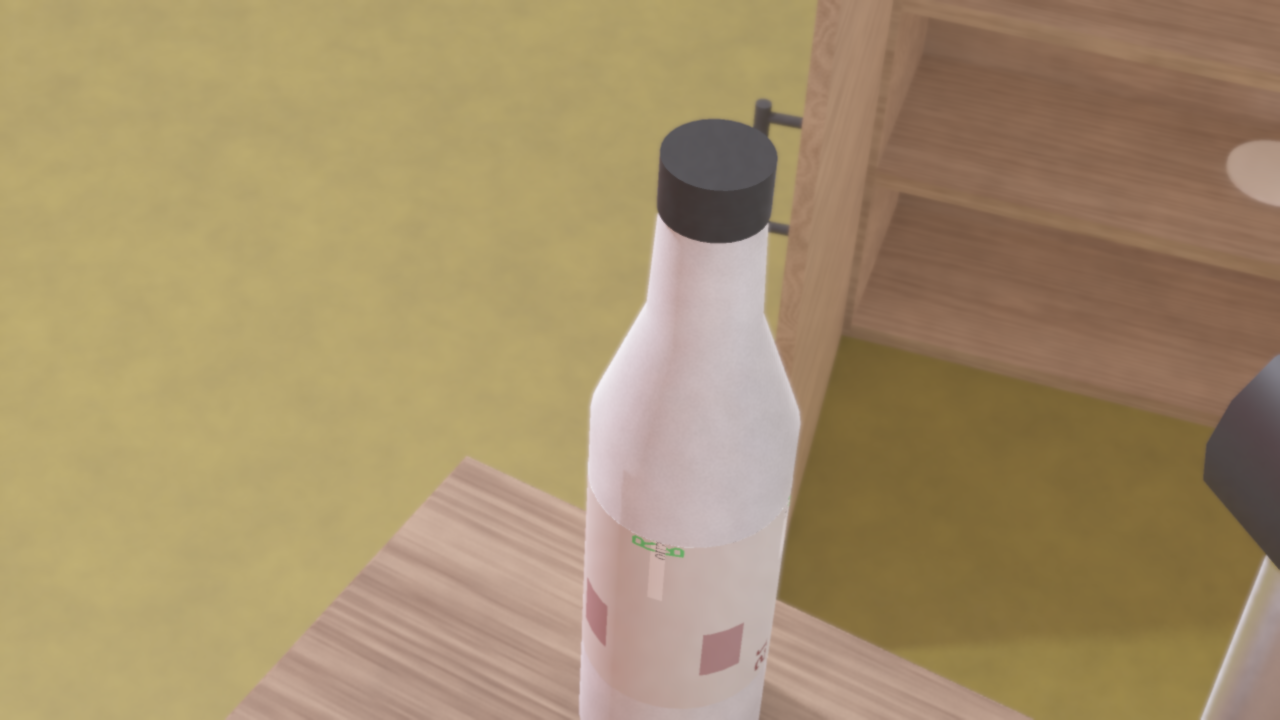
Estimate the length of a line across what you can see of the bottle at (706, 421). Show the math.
Actual size ≈ 5.9 cm
Edges: (590, 416), (799, 425)
Size in the image = √((799 - 590)² + (425 - 416)²) = 209 px
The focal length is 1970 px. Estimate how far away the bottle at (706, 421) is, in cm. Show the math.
Distance from the camera = focal length × actual size / size in the image = 1970 × 5.9 / 209 = 55.6 cm
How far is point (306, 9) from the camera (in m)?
2.27
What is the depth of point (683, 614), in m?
0.57
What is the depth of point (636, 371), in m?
0.54
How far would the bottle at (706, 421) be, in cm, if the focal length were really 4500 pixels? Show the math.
Distance from the camera = focal length × actual size / size in the image = 4500 × 5.9 / 209 = 127.0 cm
